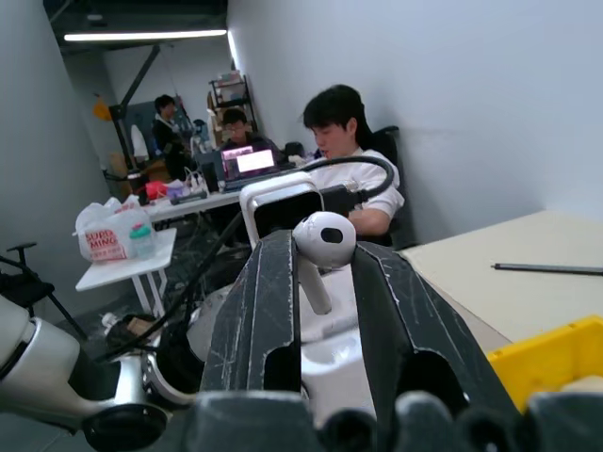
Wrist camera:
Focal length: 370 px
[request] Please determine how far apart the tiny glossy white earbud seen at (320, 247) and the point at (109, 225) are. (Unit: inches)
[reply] roughly 62.6 in
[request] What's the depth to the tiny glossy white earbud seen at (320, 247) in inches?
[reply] Roughly 3.9 in from the viewpoint.
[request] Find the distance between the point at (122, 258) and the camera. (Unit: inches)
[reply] The depth is 62.0 in.
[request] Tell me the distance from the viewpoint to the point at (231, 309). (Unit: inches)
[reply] I'd say 2.6 in.
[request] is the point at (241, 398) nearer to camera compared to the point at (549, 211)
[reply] yes
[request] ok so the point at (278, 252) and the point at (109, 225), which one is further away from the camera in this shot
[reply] The point at (109, 225) sits farther back.
